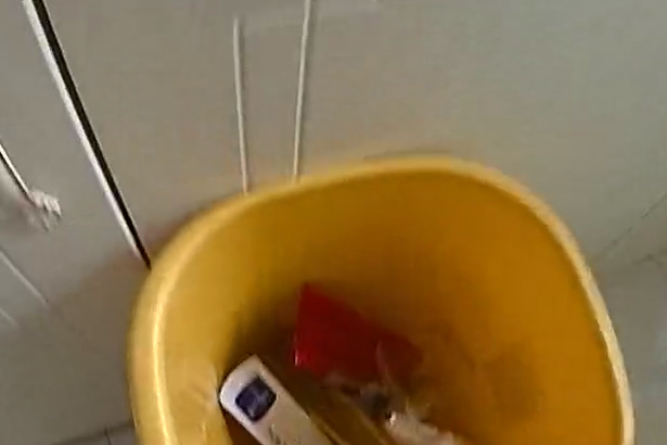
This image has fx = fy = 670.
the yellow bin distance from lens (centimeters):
40
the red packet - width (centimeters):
5
